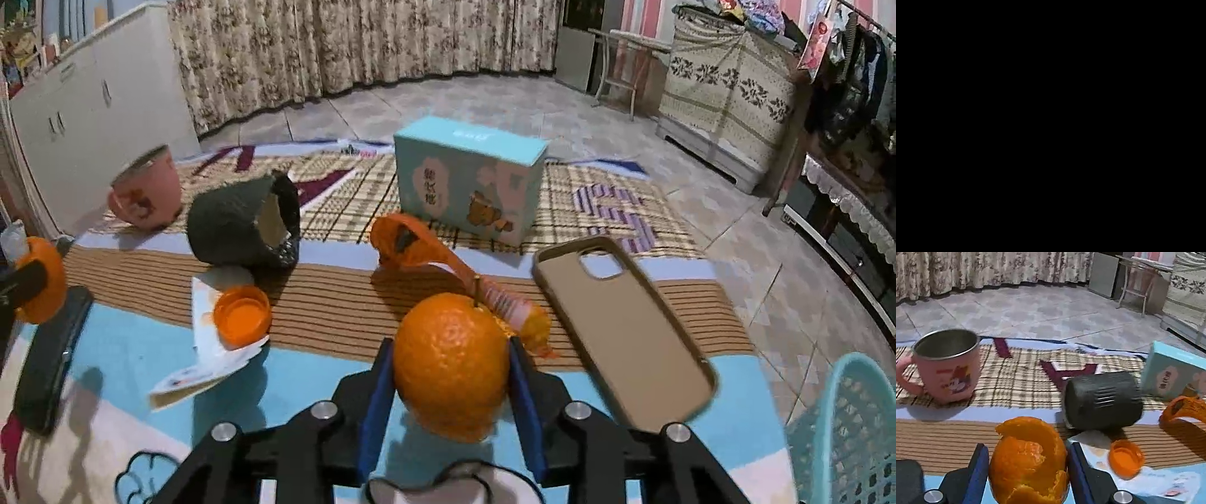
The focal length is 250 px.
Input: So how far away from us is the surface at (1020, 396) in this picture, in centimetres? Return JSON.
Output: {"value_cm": 31.3}
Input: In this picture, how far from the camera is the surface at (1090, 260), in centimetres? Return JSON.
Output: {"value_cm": 283.3}
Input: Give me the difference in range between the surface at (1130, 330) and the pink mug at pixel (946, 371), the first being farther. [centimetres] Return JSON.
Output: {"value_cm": 173.0}
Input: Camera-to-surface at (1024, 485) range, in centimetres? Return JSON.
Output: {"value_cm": 9.3}
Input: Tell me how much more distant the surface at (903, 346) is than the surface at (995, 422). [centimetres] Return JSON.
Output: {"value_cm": 10.4}
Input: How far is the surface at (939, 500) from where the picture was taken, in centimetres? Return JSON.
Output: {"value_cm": 6.5}
